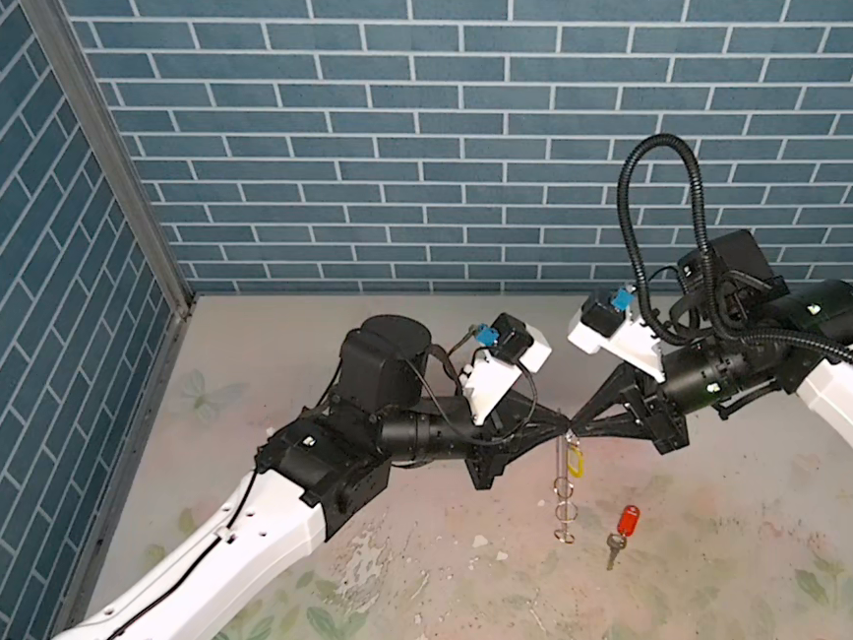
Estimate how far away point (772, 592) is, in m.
0.912
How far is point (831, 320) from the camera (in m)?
0.529
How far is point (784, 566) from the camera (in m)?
0.937
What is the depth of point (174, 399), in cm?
110.0
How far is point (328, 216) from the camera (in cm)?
114.1
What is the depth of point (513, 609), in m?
0.897
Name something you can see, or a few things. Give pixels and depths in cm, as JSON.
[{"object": "key with red tag", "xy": [627, 524], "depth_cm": 96.5}]
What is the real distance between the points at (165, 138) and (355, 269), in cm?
34.3
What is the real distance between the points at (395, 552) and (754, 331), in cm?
58.4
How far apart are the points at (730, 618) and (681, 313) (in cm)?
46.6
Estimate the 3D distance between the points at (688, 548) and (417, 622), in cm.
36.0
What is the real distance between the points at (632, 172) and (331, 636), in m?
0.636
